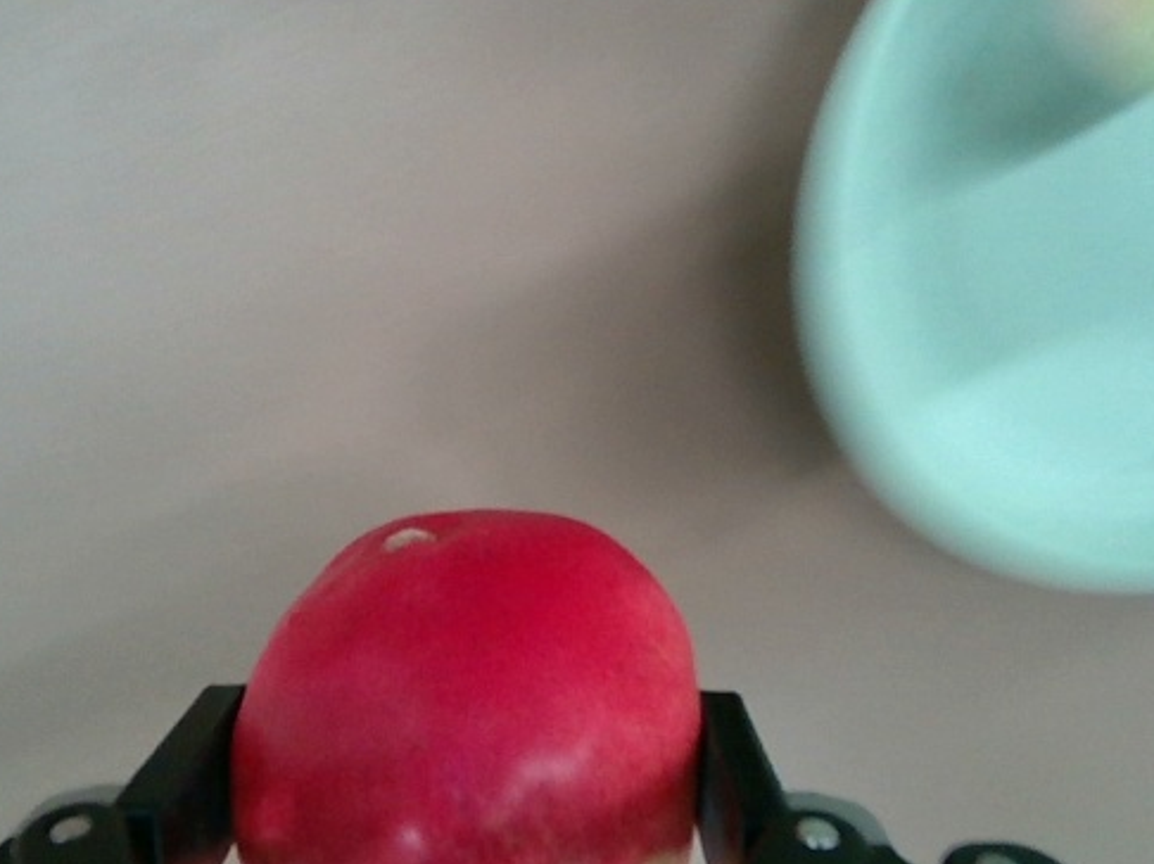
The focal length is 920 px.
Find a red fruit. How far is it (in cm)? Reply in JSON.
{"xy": [468, 727], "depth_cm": 11.3}
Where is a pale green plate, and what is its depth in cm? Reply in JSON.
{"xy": [1048, 252], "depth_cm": 24.9}
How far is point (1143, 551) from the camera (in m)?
0.266
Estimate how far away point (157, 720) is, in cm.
32.3
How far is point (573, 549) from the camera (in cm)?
13.4
